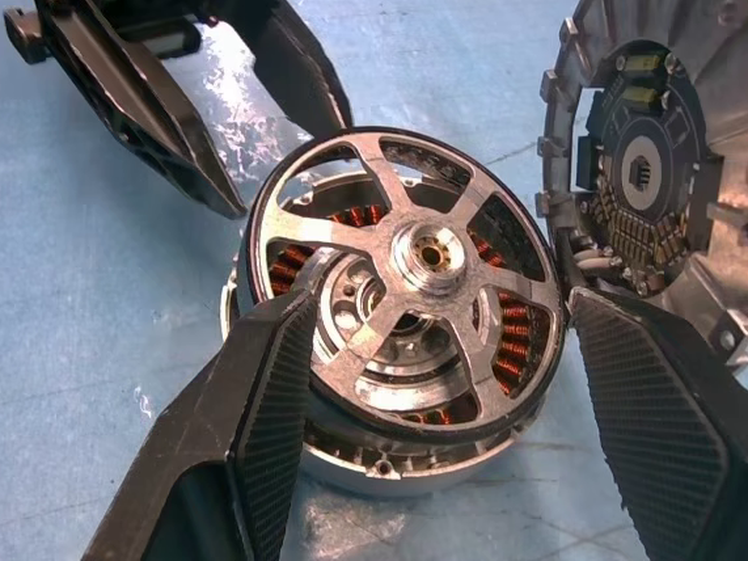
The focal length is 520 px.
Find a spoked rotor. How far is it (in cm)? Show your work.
Location: (406, 311)
Endpoints: (342, 130), (467, 473)
Span in pixels = √((467 - 342)² + (473 - 130)²) = 365 px
Physical span ≈ 9.1 cm
Depth = focal length · physical span / span in pixels = 520 · 9.1 / 365 = 13.0 cm
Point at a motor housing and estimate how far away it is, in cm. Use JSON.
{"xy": [366, 464], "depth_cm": 11.6}
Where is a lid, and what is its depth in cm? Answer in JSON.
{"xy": [681, 143], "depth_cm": 10.0}
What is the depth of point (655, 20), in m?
0.100
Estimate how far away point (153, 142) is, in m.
0.151
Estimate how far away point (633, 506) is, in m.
0.080
